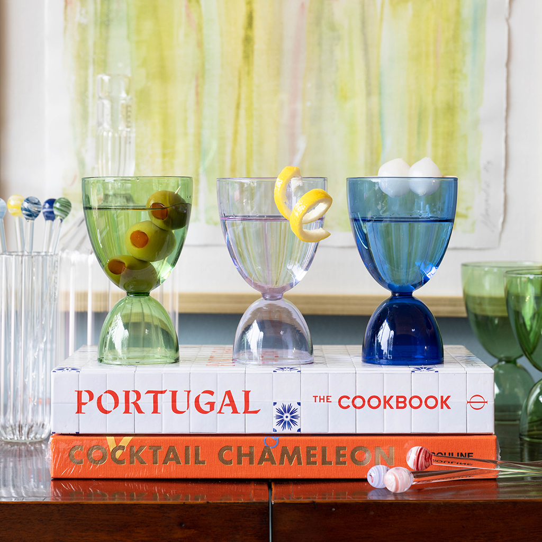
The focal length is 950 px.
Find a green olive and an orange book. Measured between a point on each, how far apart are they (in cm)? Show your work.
Green olive: at (132, 273), depth ≈ 59.5 cm
Orange book: at (249, 456), depth ≈ 56.0 cm
Offset across the image ≈ 13.0 cm
Depth offset = 59.5 - 56.0 = 3.5 cm
Straight-line distance = √(offset across the image² + depth offset²) = √(13.0² + 3.5²) = 13.5 cm
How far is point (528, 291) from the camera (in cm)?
67.5
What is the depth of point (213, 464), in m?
0.56
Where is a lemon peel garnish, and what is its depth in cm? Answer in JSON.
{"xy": [310, 215], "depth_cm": 55.7}
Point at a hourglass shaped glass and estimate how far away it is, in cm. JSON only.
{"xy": [402, 260], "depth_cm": 58.6}
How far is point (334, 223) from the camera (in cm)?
82.4
